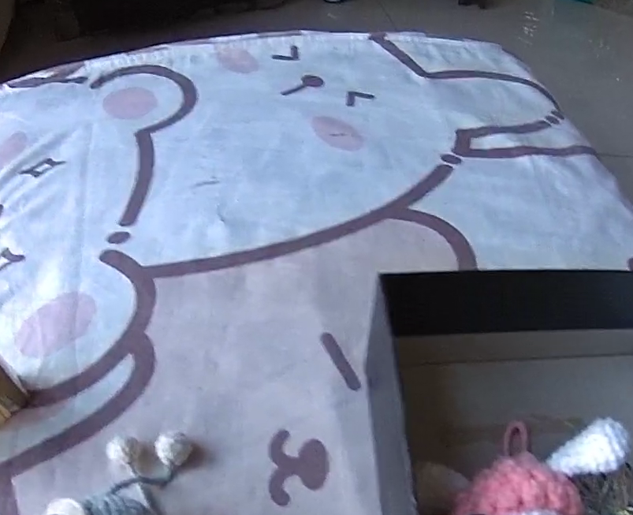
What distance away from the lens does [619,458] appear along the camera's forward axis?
186 mm

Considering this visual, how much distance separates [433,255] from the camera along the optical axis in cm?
33.5

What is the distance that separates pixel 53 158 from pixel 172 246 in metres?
0.154

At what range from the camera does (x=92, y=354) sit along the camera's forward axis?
0.288 metres

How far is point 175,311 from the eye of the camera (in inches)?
12.06

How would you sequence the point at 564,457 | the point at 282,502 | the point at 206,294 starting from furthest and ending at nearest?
the point at 206,294, the point at 282,502, the point at 564,457

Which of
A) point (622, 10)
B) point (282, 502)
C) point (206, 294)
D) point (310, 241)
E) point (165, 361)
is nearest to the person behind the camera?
point (282, 502)

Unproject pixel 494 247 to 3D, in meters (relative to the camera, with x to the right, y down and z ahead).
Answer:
(0.106, -0.009, 0.342)

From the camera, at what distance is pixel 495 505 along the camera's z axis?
18.5cm

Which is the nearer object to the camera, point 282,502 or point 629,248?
point 282,502

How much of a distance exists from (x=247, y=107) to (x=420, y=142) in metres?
0.135

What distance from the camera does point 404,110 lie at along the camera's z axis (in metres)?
0.443

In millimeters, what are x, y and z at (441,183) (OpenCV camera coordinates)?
(82, -51, 381)

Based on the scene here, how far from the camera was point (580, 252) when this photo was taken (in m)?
0.343

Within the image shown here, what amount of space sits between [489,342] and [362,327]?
0.066 meters

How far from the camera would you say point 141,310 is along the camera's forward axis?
12.10 inches

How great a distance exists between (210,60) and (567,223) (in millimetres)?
320

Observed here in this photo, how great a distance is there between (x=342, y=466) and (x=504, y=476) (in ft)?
0.262

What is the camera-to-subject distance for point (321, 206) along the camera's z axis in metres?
0.363

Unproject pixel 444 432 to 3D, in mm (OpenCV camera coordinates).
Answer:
(59, 78, 256)

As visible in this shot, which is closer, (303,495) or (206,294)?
(303,495)

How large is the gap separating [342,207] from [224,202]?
7.4 centimetres

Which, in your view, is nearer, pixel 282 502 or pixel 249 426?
pixel 282 502
